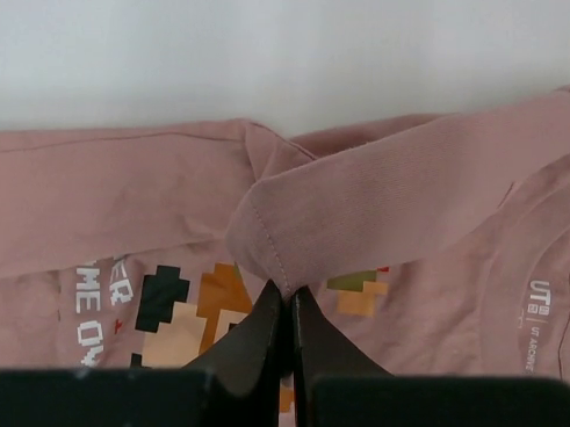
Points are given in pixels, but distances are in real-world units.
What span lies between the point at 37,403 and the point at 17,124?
1.004 ft

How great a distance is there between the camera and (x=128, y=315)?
26.5 centimetres

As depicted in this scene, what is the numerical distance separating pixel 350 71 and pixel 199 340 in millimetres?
186

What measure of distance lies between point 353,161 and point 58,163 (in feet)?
0.622

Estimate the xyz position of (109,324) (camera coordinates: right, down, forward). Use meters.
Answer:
(-0.100, 0.063, 0.256)

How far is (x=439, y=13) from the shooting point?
28.5 cm

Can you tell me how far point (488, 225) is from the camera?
0.263 meters

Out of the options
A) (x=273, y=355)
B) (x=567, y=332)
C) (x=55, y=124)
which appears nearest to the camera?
(x=273, y=355)

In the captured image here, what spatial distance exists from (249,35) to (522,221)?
7.92 inches

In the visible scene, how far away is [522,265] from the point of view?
26.0 centimetres

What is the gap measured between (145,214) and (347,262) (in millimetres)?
149

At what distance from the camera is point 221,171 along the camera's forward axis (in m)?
0.267

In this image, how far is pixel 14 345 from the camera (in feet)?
0.858

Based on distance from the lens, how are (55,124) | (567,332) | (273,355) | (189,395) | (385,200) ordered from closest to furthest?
(189,395) < (273,355) < (385,200) < (567,332) < (55,124)

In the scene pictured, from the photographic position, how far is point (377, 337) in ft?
0.850

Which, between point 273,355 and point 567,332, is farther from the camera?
point 567,332

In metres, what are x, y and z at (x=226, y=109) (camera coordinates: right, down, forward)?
(-0.036, -0.064, 0.284)

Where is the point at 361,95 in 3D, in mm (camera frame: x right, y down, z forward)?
(47, -72, 280)

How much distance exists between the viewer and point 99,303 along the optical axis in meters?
0.258

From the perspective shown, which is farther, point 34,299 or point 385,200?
point 34,299

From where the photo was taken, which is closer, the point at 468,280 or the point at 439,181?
the point at 439,181

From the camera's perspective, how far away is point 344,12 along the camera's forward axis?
289 millimetres

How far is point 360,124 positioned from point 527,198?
0.350 ft
